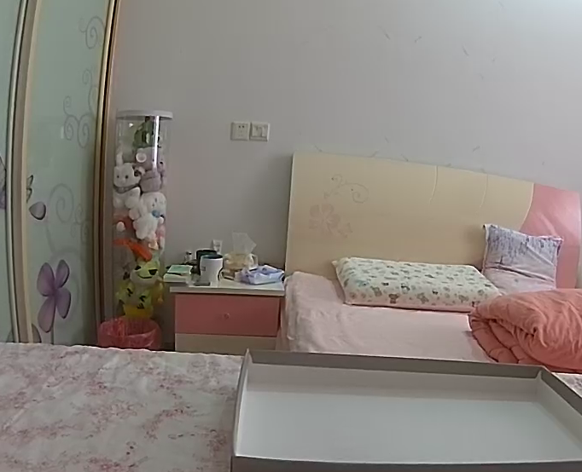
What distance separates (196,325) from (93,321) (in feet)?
1.92

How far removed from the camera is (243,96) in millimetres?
2348

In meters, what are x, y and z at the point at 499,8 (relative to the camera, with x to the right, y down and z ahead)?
(1.005, -1.207, 2.342)

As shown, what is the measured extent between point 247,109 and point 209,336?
1.03m

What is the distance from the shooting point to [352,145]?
7.867 feet

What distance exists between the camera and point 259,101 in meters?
2.35

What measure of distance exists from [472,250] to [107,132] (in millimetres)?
1781

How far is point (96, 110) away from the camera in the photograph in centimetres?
221.8

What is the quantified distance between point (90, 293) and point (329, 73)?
1.47 metres

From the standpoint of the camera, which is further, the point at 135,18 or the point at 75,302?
the point at 135,18

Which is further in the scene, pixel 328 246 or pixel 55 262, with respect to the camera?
pixel 328 246

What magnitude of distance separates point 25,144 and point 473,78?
1963mm

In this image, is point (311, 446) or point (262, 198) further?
point (262, 198)

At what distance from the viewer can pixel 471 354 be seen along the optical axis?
1524mm

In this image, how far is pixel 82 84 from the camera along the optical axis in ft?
6.56

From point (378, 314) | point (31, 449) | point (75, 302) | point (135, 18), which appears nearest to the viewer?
point (31, 449)

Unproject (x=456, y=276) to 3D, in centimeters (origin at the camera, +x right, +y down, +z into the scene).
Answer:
(70.4, 15.7, 215.9)

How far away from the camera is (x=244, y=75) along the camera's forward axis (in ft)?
7.67

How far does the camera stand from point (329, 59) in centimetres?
234.6

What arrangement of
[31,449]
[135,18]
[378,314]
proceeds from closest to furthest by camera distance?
[31,449] < [378,314] < [135,18]

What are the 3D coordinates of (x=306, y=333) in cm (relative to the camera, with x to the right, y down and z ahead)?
(4.9, 30.6, 163.0)

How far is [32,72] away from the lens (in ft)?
4.81

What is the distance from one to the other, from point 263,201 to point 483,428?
203.0 centimetres
